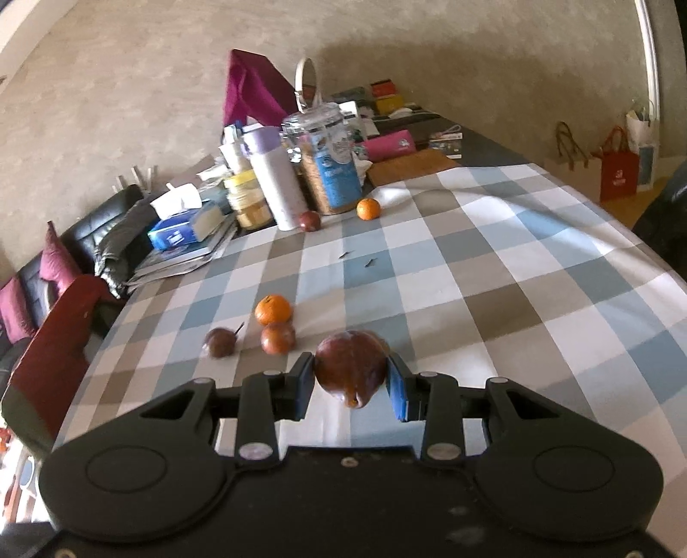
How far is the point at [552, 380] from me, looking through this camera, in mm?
about 213 mm

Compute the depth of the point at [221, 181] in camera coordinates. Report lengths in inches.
about 32.5 in

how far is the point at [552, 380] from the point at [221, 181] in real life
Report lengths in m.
about 0.886 m

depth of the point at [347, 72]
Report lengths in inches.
about 52.0 in

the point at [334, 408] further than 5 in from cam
yes

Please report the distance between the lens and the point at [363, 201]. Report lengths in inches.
about 19.6 in

